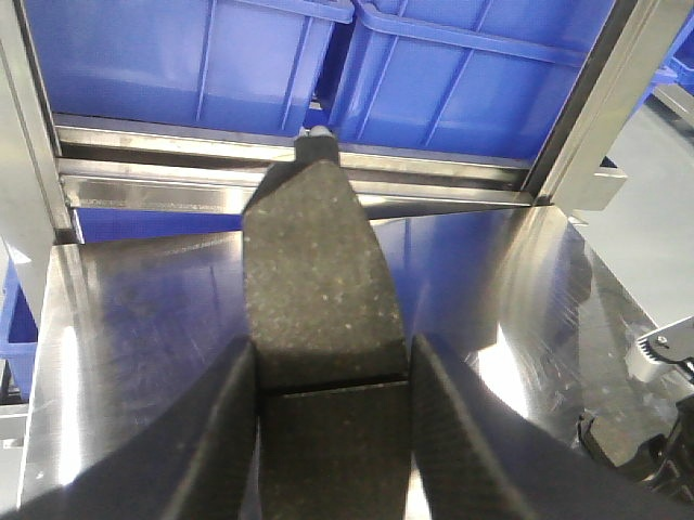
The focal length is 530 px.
Question: The point at (164, 46) farther than the point at (473, 441) by? I need it in inches. No need to be exact. Number only.
Answer: 19

Question: Need depth of the point at (615, 312) from the camera. I need it in inches. No need to be exact. Number only.
Answer: 23

Question: I want the one farther from the camera, the point at (49, 184) or the point at (368, 330).
Answer: point at (49, 184)

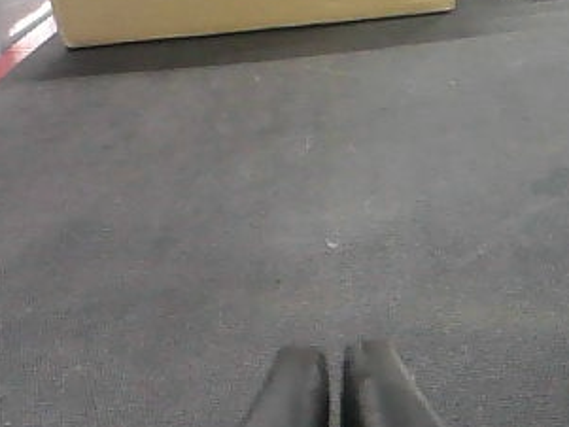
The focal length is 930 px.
Question: The point at (535, 172) farther than the point at (21, 352) by? I need it in inches. No need to be exact. Number only.
Answer: 4

Question: Need depth of the point at (188, 269) from the camera. I need it in inches. No need to be exact. Number only.
Answer: 22

Question: I want the one farther from the camera, the point at (23, 174) or the point at (239, 410).
Answer: point at (23, 174)

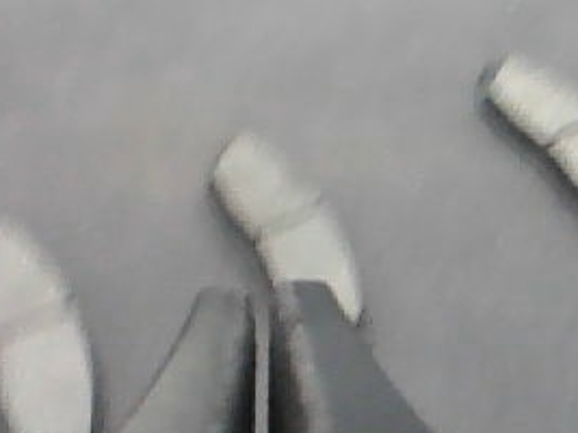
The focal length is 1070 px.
Question: Need depth of the point at (146, 7) from the camera. I need it in inches. No need to be exact. Number only.
Answer: 21

Question: I want the one farther from the camera, the point at (211, 243) or the point at (133, 40).
Answer: point at (133, 40)

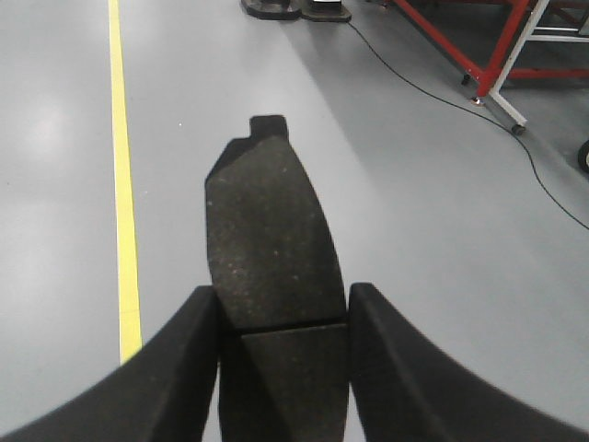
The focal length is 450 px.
Question: Need depth of the point at (407, 84) from the camera. I need it in inches. No need to be exact. Number only.
Answer: 102

Question: I want the one farther from the camera, the point at (310, 367) or the point at (22, 409).
Answer: point at (22, 409)

